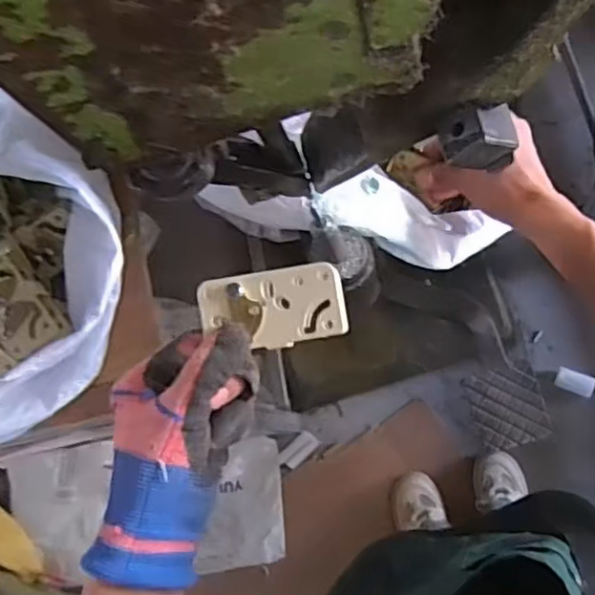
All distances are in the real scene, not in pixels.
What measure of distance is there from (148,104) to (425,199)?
15.31 inches

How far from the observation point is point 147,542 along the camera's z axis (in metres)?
0.365

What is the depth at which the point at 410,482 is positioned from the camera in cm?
129.4

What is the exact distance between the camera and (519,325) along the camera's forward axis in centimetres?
131.5

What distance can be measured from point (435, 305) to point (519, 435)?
0.313 meters

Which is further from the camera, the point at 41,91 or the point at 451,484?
the point at 451,484

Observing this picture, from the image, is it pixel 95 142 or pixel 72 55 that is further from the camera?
pixel 95 142

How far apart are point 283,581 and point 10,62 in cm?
134.1

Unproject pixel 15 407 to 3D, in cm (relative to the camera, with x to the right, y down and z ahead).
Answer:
(-20.1, 8.4, 54.0)

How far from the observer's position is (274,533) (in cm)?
134.6

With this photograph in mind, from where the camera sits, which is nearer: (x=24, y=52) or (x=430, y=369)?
(x=24, y=52)

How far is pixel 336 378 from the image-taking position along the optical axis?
1370 millimetres

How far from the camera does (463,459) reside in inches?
50.82

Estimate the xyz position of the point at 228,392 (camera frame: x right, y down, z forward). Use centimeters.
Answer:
(-3.5, 5.6, 39.0)

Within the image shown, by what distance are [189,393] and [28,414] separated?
8.87 inches

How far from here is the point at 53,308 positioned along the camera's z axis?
21.44 inches

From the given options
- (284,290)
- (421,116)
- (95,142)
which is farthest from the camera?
(284,290)

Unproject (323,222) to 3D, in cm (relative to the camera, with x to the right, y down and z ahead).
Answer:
(1.9, -4.4, 39.5)

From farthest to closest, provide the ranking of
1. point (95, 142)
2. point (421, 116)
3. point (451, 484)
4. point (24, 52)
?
point (451, 484)
point (421, 116)
point (95, 142)
point (24, 52)

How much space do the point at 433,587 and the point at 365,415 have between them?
0.899 meters

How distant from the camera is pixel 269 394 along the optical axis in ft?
4.161

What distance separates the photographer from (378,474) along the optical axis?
1.350m

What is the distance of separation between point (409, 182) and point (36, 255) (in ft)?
0.988
